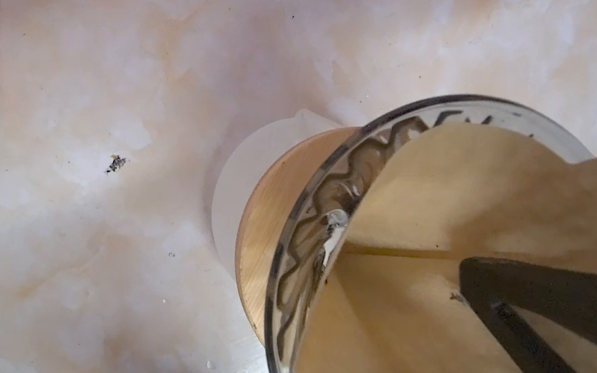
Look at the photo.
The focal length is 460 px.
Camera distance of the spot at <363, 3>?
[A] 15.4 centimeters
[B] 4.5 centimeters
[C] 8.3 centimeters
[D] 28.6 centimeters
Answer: D
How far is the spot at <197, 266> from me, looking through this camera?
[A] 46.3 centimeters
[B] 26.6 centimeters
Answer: B
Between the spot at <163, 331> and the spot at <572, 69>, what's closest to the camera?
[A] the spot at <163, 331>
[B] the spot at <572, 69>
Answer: A
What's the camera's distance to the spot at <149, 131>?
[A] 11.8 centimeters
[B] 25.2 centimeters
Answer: B
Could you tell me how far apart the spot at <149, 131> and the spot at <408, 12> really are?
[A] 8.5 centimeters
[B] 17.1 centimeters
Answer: B
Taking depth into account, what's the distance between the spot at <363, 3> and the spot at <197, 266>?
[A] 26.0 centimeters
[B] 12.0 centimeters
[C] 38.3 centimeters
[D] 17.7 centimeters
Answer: D
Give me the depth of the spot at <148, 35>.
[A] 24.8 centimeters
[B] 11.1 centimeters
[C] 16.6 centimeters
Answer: A
